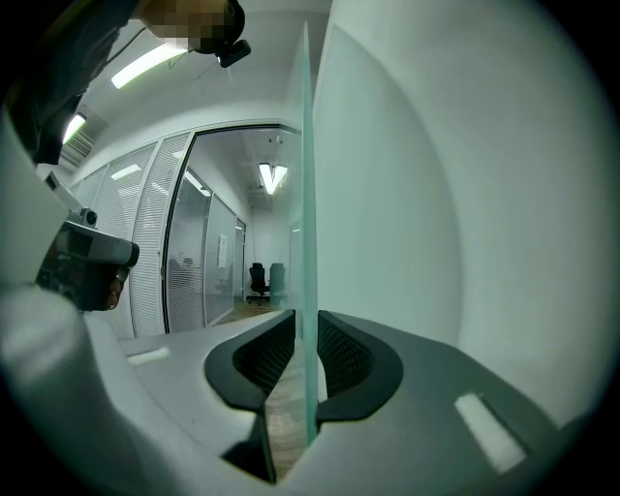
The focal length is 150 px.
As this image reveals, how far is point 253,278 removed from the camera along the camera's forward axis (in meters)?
3.718

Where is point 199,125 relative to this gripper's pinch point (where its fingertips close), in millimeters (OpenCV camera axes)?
(-1053, -1179, 858)

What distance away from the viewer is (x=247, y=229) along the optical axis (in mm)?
4110

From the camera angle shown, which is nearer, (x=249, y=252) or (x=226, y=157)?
(x=226, y=157)

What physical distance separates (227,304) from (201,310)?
90.4 cm

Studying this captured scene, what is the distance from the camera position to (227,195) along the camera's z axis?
106.88 inches

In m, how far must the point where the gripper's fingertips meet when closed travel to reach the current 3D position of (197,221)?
2.344

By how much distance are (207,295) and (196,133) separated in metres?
2.182

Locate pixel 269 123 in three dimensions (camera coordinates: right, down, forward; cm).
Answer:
(-33.6, -100.5, 100.5)

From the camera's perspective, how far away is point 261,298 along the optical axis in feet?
12.146

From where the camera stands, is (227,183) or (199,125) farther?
(227,183)

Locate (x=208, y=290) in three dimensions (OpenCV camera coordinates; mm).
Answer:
(-1606, 752, 1997)

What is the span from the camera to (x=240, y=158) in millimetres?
2973

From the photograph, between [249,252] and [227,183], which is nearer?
[227,183]

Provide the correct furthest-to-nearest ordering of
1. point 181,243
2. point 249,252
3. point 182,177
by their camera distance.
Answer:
point 249,252 > point 181,243 > point 182,177

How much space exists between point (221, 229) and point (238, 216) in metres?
0.968

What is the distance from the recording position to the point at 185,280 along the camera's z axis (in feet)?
4.850

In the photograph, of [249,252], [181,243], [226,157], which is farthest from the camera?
[249,252]

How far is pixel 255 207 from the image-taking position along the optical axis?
436.0 centimetres

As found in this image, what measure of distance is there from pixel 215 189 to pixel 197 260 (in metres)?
1.276

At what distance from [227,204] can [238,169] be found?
117.4cm

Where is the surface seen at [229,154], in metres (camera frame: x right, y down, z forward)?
(-1.697, -1.862, 2.572)

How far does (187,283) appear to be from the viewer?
151.1 centimetres

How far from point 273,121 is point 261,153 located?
236.2cm

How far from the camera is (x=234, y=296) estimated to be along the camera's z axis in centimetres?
301.7
